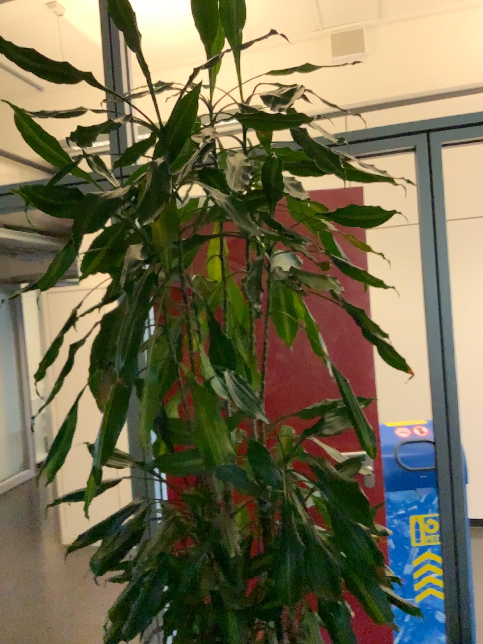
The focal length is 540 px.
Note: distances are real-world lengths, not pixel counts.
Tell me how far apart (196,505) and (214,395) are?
0.24 meters

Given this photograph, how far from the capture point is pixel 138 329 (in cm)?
91

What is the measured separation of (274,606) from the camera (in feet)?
3.37

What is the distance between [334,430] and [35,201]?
0.78 meters

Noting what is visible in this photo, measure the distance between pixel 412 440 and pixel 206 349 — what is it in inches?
54.0

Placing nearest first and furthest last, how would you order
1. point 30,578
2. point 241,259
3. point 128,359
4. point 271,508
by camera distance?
point 128,359, point 271,508, point 241,259, point 30,578

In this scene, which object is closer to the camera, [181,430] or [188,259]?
[188,259]

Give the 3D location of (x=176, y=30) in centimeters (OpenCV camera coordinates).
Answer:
(-47, -206, 391)

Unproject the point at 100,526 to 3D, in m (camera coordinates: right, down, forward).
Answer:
(-0.28, 0.42, 1.07)

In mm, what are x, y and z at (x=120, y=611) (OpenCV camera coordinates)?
(-241, 596, 1087)

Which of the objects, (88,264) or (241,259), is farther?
(241,259)

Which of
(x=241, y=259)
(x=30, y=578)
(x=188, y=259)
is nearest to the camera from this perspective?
(x=188, y=259)

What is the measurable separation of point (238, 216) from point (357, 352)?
4.73 feet

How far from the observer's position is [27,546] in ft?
12.8

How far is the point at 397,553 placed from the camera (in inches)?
86.2

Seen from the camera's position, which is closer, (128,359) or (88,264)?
(128,359)

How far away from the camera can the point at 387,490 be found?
86.4 inches

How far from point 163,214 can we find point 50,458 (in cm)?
50

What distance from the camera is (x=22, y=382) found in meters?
3.09

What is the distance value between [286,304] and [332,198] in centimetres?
89

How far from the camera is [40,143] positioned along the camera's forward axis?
100 centimetres

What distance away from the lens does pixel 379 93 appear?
3809mm

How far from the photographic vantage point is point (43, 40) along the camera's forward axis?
11.7 feet
